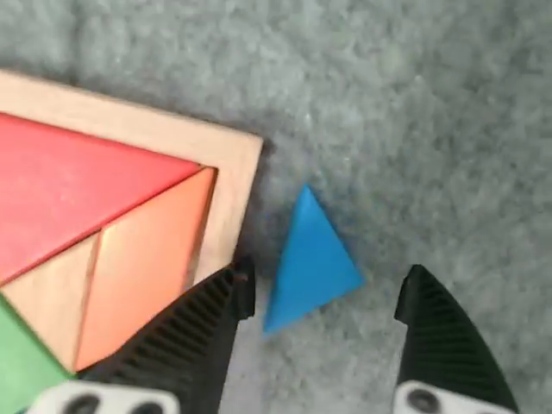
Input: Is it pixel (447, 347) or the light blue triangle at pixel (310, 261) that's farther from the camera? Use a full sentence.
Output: Of the pair pixel (447, 347) and the light blue triangle at pixel (310, 261), the one farther out is the light blue triangle at pixel (310, 261).
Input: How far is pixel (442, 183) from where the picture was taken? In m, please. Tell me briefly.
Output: The distance from the camera to pixel (442, 183) is 0.118 metres.
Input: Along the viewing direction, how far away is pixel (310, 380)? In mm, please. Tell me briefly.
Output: Pixel (310, 380) has a depth from the camera of 135 millimetres.
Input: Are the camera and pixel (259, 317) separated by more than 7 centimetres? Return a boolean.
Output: True
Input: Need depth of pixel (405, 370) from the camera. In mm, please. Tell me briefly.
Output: The range from the camera to pixel (405, 370) is 82 millimetres.
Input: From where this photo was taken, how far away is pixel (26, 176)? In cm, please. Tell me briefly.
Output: Pixel (26, 176) has a depth from the camera of 10.2 centimetres.
